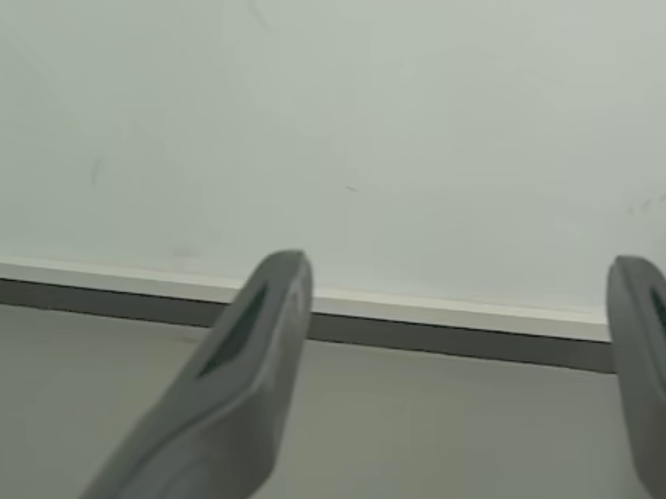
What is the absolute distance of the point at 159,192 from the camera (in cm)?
84.1

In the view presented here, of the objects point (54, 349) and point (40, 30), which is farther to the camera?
point (54, 349)

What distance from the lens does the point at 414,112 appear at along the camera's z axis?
2.282ft

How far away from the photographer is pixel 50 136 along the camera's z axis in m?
0.846

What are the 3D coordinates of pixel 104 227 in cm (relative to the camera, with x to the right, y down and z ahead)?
(-25.0, -2.5, 89.4)

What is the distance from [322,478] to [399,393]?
12.9 cm

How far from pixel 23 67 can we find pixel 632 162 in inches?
23.76

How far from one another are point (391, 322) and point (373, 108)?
0.808ft

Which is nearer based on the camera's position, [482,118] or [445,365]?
[482,118]

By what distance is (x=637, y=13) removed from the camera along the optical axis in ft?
1.908

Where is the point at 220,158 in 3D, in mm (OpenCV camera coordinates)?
(-112, -93, 793)

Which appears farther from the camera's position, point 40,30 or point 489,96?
point 40,30

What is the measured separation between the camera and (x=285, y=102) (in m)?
0.734

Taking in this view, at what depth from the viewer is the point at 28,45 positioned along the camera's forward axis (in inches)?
31.15

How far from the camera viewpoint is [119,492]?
0.077 meters

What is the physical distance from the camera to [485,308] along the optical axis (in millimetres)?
786

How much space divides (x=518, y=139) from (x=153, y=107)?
0.362 m

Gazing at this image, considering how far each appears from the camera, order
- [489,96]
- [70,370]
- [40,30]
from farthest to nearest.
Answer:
[70,370] → [40,30] → [489,96]

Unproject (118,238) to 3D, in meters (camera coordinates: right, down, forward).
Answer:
(-0.235, -0.013, 0.895)

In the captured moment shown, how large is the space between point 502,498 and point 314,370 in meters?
0.261

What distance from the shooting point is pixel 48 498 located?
73.6 centimetres

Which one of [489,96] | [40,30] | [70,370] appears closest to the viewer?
[489,96]

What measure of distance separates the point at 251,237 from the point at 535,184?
31.2 cm
